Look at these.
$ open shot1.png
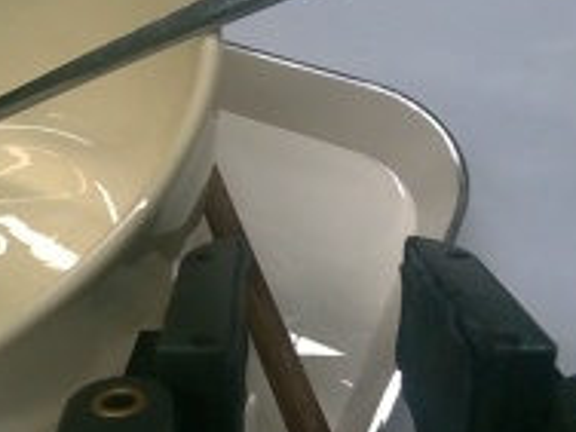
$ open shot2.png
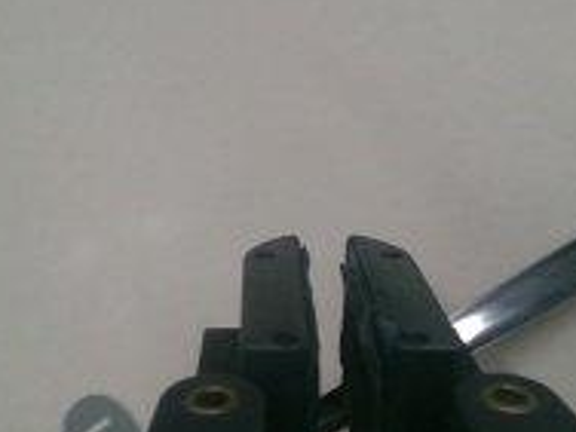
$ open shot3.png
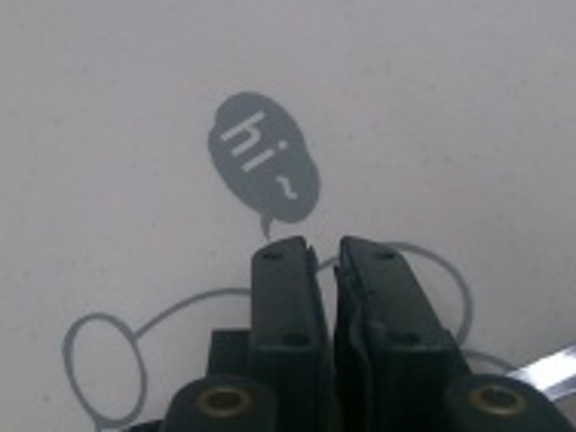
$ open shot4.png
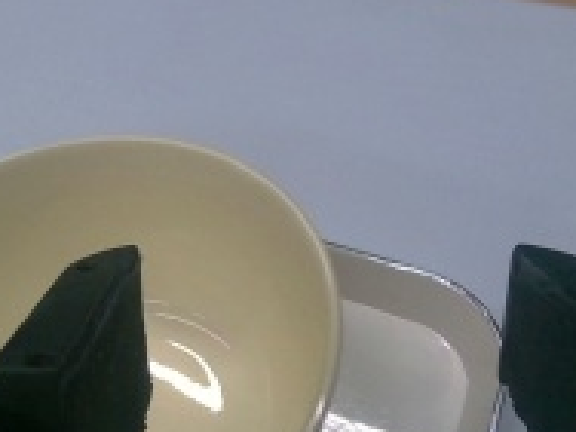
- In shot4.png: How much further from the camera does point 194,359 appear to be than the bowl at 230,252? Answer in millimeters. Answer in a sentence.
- Measured from the camera, point 194,359 sits behind the bowl at 230,252 by 28mm.
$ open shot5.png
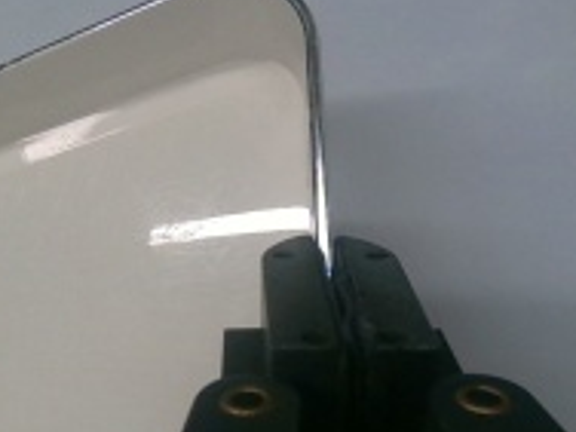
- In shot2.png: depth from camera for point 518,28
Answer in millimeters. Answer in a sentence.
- From where the picture was taken, point 518,28 is about 170mm away.
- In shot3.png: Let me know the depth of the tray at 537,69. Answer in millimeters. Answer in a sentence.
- Seen from the camera, the tray at 537,69 lies at a depth of 137mm.
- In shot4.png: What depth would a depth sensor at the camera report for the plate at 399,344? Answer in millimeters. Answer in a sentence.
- The camera sees the plate at 399,344 at a depth of 215mm.
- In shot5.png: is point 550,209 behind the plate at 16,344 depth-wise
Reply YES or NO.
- NO
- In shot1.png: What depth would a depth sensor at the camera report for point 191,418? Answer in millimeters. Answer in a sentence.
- In camera coordinates, point 191,418 has a depth of 71mm.
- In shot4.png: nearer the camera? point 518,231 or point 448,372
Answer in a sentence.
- For point 518,231 versus point 448,372, closer to the camera is point 448,372.
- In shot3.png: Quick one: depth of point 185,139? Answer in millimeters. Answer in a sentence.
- From the look of it, point 185,139 is 139mm from the camera.
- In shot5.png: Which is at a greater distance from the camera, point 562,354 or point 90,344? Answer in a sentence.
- When point 562,354 and point 90,344 are compared by camera distance, the farther is point 90,344.
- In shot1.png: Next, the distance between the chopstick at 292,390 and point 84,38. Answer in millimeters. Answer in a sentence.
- The chopstick at 292,390 and point 84,38 are 88mm apart.
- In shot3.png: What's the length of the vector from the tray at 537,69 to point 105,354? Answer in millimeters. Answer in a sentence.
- Going straight from the tray at 537,69 to point 105,354 covers 101mm.
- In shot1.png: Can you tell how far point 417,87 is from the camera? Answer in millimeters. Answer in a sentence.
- In camera coordinates, point 417,87 has a depth of 195mm.
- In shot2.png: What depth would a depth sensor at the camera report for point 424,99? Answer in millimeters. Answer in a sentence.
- The distance between the lens and point 424,99 is 164mm.
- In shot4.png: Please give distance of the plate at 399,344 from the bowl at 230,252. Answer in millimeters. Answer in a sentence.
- The 3D distance between the plate at 399,344 and the bowl at 230,252 comes to 68mm.
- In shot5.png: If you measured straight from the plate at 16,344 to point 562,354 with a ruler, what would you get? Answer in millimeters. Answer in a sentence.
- The segment joining the plate at 16,344 and point 562,354 has a length of 143mm.
